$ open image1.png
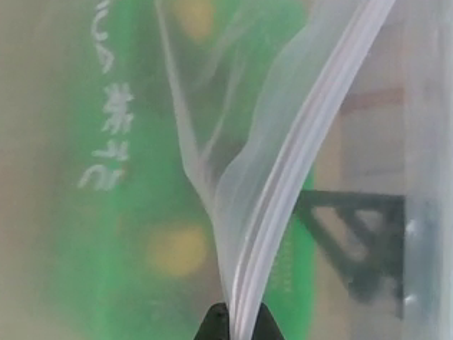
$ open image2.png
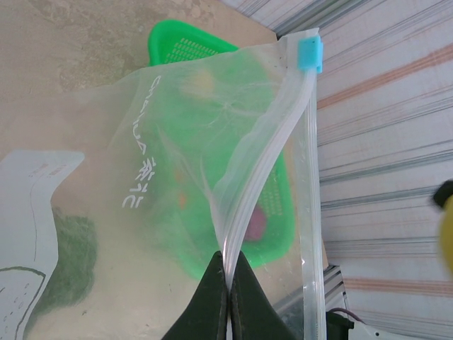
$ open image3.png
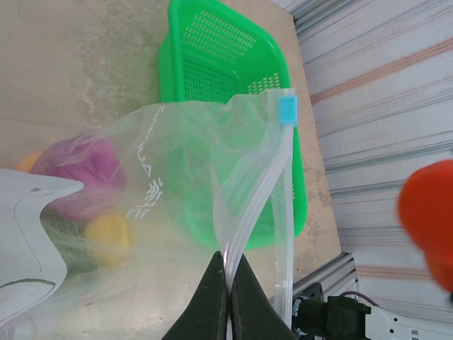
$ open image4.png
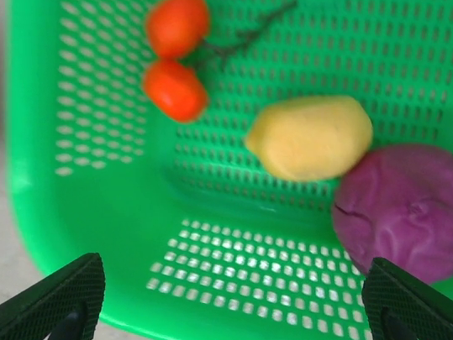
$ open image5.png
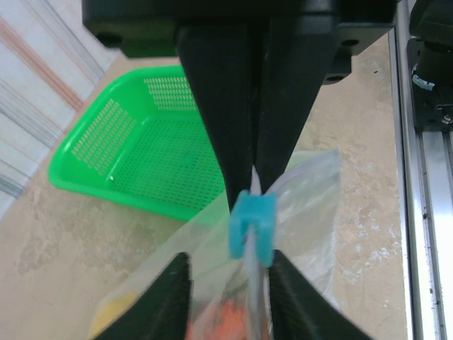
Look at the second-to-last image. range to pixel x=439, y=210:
148 millimeters
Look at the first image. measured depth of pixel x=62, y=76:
415 millimeters
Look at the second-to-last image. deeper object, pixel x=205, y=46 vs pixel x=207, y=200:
pixel x=207, y=200
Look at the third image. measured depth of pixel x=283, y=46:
750 millimeters
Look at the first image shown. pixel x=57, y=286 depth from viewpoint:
399 millimeters
